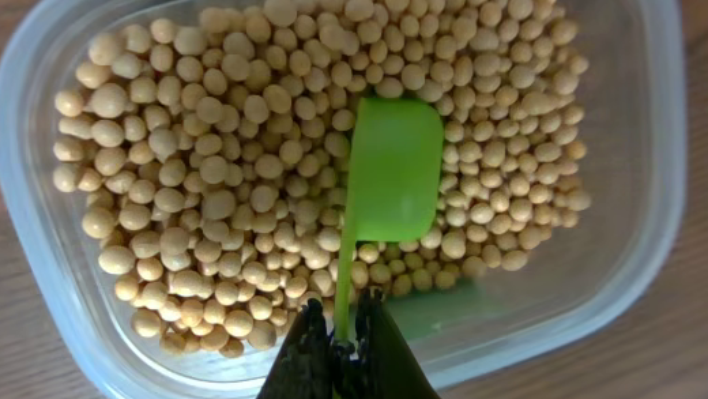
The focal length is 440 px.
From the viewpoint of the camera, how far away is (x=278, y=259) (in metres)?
0.121

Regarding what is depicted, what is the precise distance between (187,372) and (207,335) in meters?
0.010

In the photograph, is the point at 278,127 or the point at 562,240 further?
the point at 562,240

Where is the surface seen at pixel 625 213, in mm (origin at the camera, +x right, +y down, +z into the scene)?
(75, 4, 126)

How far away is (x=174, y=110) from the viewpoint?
0.106m

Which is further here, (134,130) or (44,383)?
(44,383)

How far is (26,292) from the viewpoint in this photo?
6.51 inches

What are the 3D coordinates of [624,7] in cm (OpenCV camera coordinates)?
(6.7, -4.8, 11.1)

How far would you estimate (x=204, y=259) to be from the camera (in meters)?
0.113

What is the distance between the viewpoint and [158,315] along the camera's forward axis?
0.114 metres

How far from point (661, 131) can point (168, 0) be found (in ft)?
0.408

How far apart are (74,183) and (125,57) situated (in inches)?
1.21

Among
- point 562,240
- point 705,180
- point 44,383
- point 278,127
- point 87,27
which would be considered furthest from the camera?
point 705,180

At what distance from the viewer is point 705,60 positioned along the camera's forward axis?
197 mm

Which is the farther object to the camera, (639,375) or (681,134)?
(639,375)

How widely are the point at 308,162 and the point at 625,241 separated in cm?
9.0

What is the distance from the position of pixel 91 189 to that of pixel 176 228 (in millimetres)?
21

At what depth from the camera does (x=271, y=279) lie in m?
0.121

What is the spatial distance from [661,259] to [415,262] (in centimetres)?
6.5

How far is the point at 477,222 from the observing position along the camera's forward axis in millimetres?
136

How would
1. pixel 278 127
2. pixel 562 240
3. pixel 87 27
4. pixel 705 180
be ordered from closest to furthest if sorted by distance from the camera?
1. pixel 87 27
2. pixel 278 127
3. pixel 562 240
4. pixel 705 180

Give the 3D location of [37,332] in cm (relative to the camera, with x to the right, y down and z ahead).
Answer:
(-12.7, 5.3, 17.0)

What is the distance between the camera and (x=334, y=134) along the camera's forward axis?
0.388ft
